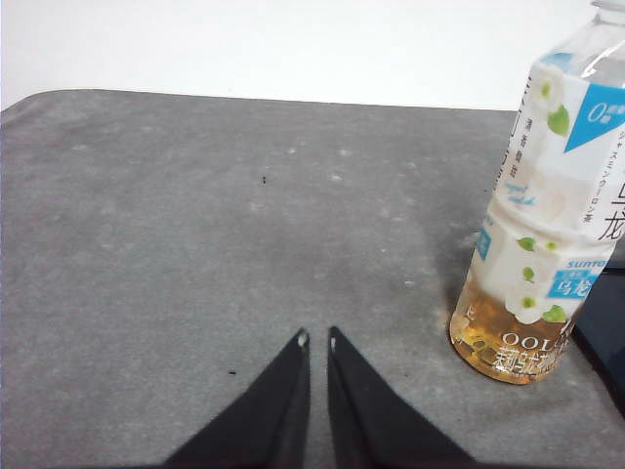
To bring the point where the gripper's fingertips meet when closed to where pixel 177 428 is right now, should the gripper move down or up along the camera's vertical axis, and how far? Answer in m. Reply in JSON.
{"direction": "down", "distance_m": 0.069}

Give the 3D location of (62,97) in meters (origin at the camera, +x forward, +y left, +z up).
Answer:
(0.648, 0.374, 0.202)

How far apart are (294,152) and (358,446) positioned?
1.566 ft

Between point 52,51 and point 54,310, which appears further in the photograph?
point 52,51

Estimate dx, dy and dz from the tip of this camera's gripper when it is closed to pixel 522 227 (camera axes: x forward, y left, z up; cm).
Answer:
(8.2, -9.2, 3.4)

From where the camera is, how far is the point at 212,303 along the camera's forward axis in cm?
30.6

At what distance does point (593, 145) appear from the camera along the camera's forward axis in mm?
176

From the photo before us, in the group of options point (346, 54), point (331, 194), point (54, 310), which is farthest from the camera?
point (346, 54)

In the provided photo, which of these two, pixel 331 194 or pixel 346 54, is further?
pixel 346 54

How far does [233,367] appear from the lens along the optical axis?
262 millimetres

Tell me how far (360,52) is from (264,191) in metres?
0.345

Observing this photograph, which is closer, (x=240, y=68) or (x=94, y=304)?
(x=94, y=304)

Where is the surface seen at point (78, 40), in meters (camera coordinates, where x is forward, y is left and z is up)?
(0.644, 0.349, 0.283)

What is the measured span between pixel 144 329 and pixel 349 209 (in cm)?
21.8

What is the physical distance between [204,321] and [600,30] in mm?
258

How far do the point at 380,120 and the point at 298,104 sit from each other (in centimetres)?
13.3

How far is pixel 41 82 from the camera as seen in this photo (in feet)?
2.212

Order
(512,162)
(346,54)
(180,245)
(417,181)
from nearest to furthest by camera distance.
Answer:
(512,162) → (180,245) → (417,181) → (346,54)

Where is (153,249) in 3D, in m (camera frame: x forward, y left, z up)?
(0.352, 0.132, -0.011)

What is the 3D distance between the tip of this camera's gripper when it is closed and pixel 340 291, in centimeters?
20.2

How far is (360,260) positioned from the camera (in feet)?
1.177

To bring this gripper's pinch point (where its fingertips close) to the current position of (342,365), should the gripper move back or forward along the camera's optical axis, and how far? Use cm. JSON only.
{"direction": "back", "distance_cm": 2.6}

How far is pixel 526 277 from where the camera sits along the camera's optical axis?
0.216 metres

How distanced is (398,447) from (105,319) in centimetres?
26.7

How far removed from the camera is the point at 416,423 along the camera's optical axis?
7.6cm

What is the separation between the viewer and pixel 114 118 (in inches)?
23.13

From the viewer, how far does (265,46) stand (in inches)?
25.95
